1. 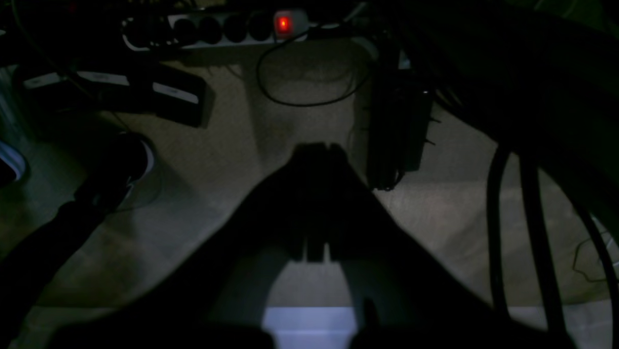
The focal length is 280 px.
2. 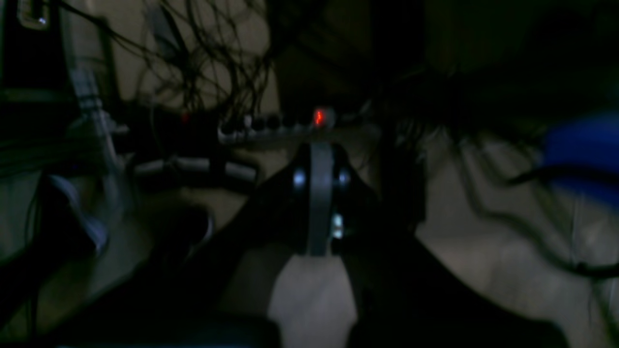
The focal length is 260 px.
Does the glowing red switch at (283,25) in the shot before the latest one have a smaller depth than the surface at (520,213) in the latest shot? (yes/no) no
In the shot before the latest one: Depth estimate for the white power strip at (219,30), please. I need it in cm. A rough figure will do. around 45 centimeters
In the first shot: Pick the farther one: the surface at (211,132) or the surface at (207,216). the surface at (207,216)
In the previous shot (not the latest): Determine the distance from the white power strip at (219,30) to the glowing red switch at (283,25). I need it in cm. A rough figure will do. around 11 centimeters
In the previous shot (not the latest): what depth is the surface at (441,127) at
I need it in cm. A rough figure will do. around 71 centimeters
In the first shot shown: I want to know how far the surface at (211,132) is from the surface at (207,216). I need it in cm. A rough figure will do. around 30 centimeters
